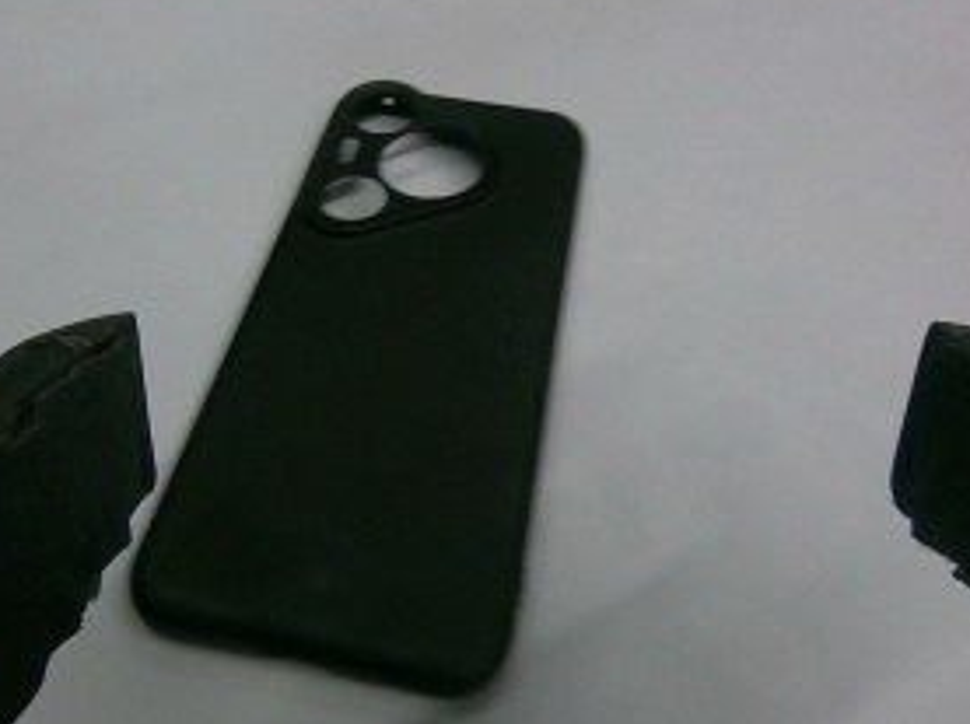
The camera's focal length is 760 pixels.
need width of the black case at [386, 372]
0.075 meters.
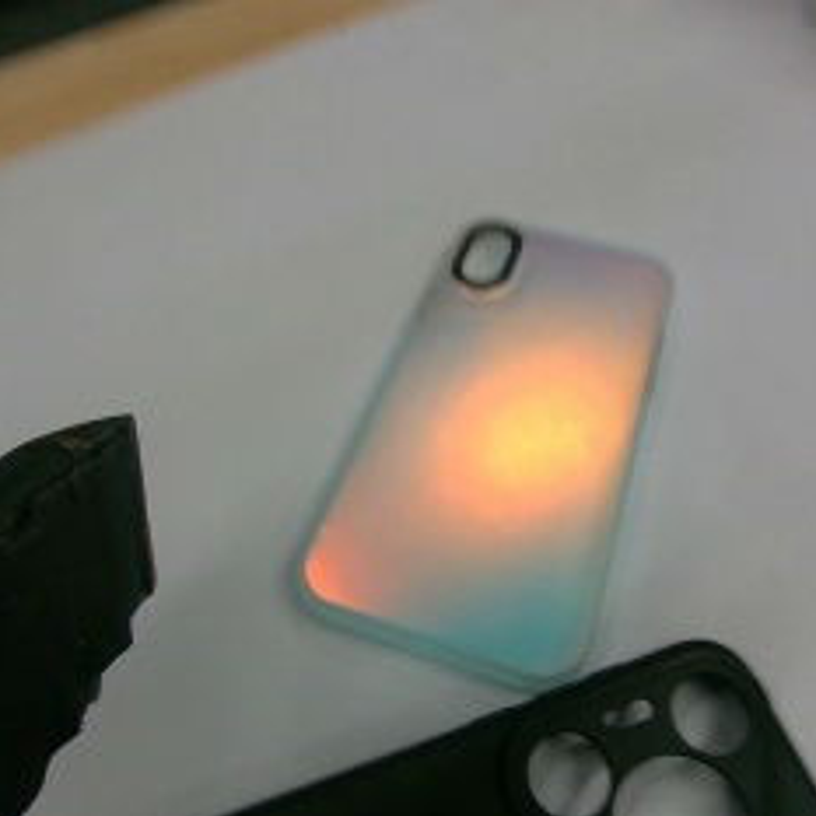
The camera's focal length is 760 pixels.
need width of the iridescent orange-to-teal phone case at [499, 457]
0.075 meters.
